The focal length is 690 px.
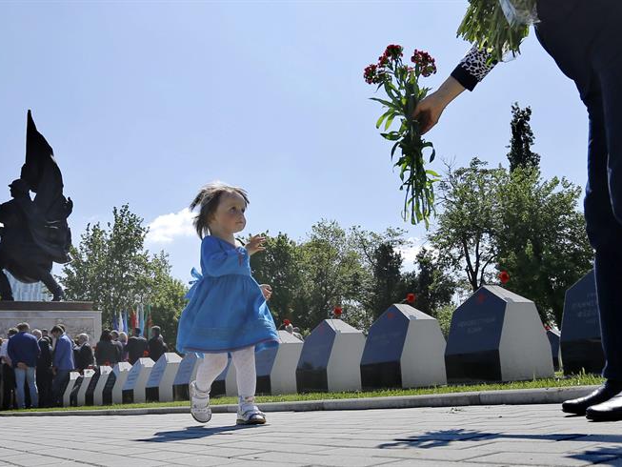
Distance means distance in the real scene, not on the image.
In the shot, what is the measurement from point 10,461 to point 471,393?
420 centimetres

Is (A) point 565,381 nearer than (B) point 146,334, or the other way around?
(A) point 565,381

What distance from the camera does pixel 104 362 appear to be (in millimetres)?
21520

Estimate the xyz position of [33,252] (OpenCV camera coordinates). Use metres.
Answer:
(-11.90, 0.80, 29.17)

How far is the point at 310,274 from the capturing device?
73140 mm

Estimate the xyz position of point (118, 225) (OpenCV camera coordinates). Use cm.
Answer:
(-1854, -78, 6568)

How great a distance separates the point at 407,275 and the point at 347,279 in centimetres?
781

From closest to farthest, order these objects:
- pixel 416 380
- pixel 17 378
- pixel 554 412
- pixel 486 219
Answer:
1. pixel 554 412
2. pixel 416 380
3. pixel 17 378
4. pixel 486 219

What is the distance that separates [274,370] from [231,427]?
8470 mm

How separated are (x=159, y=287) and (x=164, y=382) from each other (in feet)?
181

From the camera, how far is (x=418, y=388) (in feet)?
31.3

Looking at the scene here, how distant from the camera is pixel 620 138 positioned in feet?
10.7

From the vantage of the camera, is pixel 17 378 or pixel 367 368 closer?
pixel 367 368

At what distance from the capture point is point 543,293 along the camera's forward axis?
1764 inches

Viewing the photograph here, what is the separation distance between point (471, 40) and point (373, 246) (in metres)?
67.7

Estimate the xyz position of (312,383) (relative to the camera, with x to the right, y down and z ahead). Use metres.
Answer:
(0.03, 2.69, 12.29)

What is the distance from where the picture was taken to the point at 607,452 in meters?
2.37

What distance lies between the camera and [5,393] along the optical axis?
19285mm

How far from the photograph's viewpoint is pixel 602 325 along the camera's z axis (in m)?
3.80

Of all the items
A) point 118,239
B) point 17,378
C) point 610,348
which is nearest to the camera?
point 610,348

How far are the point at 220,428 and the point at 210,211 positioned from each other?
6.69 feet

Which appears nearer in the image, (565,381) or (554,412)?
(554,412)

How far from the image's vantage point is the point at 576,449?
2.48 m
